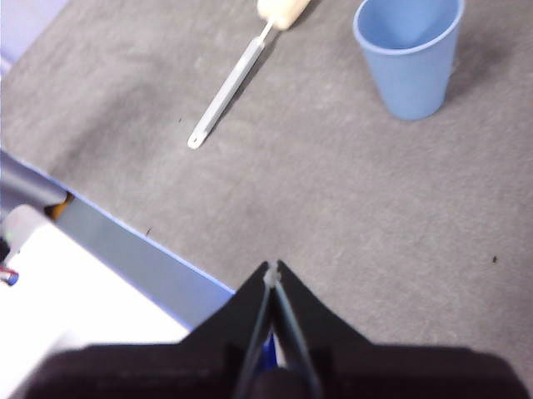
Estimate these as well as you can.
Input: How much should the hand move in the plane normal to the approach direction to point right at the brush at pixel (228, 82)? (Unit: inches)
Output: left by 2.2 in; up by 1.5 in
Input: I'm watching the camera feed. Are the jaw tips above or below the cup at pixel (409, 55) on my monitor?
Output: below
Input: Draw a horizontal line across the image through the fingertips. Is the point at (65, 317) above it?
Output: no
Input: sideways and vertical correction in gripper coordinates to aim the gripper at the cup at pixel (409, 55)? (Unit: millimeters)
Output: right by 103 mm; up by 70 mm
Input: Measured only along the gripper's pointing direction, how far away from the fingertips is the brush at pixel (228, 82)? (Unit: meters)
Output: 0.380 m
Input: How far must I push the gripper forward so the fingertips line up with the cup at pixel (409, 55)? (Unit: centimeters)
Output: 18.8 cm
